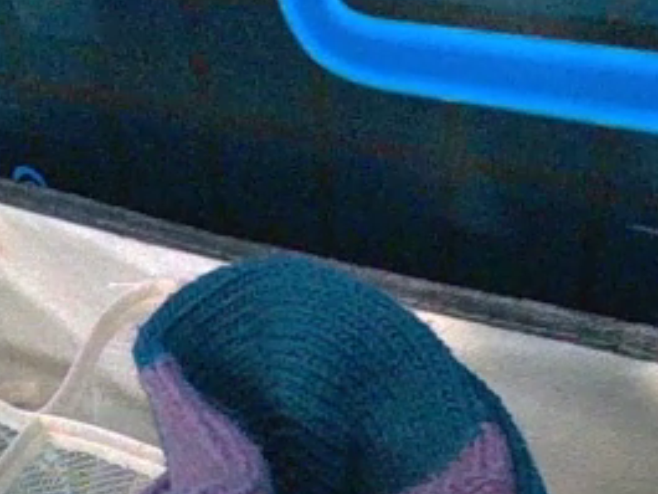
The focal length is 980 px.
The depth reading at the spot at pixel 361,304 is 9.9 centimeters.
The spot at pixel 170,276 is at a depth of 27.1 centimeters.
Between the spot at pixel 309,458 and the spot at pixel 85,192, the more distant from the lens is the spot at pixel 85,192.
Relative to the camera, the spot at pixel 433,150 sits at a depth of 25.0 centimeters.
